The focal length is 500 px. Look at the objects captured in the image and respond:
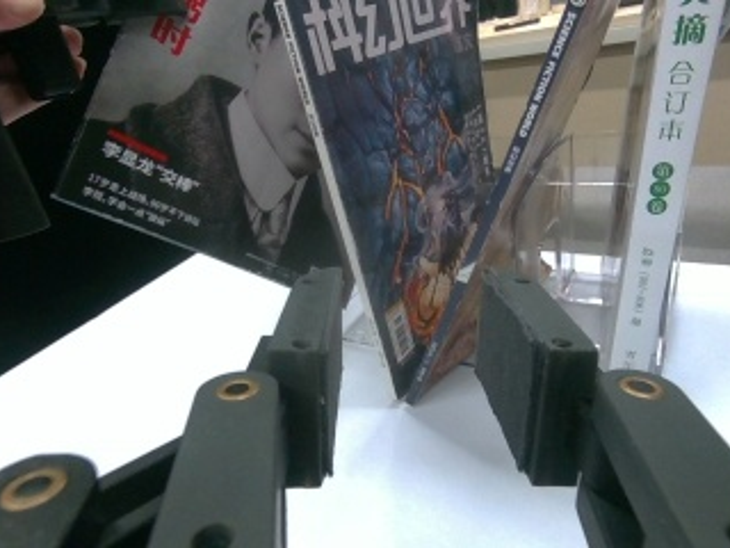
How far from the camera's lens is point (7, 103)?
230mm

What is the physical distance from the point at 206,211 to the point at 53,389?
0.861ft

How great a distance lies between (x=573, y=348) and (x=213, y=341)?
421 mm

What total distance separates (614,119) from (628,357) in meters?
1.395

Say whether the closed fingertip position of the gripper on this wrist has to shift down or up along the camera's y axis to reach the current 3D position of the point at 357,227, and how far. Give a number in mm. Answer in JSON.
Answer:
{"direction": "up", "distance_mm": 33}

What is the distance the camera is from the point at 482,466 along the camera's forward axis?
0.920 ft

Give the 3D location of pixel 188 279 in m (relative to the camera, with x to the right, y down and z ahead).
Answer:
(-0.208, 0.007, 0.583)

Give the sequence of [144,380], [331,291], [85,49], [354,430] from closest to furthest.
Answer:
[331,291] < [354,430] < [144,380] < [85,49]

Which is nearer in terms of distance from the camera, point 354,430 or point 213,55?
point 213,55

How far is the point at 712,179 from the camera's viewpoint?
2.006 meters

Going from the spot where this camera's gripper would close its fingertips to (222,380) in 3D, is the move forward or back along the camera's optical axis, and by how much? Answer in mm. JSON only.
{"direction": "back", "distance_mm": 41}

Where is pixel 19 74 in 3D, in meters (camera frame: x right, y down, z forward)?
(-0.158, -0.092, 0.226)

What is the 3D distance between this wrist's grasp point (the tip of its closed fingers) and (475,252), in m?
0.136

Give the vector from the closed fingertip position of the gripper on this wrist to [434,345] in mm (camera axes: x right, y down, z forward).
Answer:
(31, 35, 176)

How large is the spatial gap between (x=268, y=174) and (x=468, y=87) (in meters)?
0.167

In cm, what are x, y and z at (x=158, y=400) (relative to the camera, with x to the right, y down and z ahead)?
(-16.4, 10.1, 39.4)

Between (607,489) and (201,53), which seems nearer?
(607,489)

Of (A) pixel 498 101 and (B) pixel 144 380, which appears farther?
(A) pixel 498 101

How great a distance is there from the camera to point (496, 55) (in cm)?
148.5

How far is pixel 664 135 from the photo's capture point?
179 mm

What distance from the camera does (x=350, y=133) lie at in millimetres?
272

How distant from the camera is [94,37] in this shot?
4.094 feet

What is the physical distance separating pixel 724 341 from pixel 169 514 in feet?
1.245

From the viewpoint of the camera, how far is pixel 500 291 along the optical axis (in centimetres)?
9.3

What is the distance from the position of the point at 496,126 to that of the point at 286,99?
1436 mm

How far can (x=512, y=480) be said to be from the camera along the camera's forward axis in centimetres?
26.9

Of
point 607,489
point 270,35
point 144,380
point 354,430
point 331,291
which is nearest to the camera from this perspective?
point 607,489
